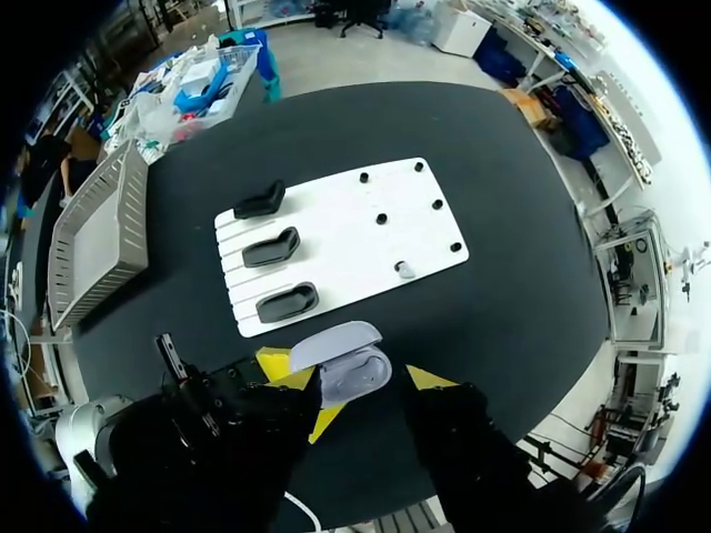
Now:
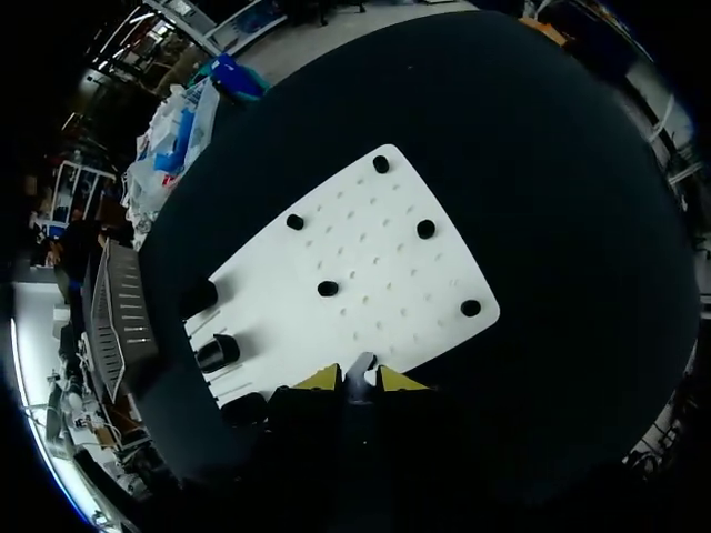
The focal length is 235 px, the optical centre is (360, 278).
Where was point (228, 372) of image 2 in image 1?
[267, 274]
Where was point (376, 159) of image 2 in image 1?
[417, 163]
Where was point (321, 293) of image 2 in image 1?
[377, 221]
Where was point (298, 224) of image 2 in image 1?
[364, 180]
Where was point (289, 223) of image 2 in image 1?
[361, 177]
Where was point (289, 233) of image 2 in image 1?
[355, 183]
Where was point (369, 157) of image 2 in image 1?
[411, 160]
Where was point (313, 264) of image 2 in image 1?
[370, 205]
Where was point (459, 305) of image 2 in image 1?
[449, 246]
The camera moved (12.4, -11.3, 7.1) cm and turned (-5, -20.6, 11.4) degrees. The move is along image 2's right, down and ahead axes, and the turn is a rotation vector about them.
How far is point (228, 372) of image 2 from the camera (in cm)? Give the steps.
In image 1: (267, 274)
Lens distortion: too large to triangulate
Depth by eye ≈ 20.5 cm
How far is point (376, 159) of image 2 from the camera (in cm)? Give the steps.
In image 1: (417, 163)
Lens distortion: too large to triangulate
Depth by eye ≈ 15.5 cm
